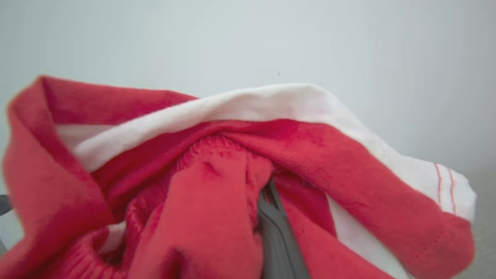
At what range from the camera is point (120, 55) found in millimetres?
654

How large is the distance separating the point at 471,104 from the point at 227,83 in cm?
68.4

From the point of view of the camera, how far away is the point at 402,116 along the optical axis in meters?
0.609

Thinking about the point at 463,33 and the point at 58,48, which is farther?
the point at 58,48

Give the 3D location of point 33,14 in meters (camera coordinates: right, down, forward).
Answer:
(-0.613, -0.356, 0.648)

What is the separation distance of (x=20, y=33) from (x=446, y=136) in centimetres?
128.9

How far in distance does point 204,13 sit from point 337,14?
0.337 meters

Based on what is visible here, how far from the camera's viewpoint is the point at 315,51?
595mm

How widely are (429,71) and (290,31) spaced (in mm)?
385

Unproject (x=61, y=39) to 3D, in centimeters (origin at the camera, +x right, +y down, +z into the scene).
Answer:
(-53.4, -28.8, 65.9)

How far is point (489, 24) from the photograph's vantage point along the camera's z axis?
522 mm

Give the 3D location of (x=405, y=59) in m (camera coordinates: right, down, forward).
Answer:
(0.413, -0.211, 0.571)

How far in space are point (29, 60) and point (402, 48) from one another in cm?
107.5

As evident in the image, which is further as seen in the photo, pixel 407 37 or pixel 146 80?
pixel 146 80

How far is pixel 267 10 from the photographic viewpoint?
58.3 cm

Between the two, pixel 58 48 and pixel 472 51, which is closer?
pixel 472 51

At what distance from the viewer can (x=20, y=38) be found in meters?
0.671

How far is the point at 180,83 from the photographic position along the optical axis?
25.92 inches

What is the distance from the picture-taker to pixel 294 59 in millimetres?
607

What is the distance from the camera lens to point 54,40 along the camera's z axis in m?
0.663

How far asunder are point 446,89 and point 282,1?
50.1 cm
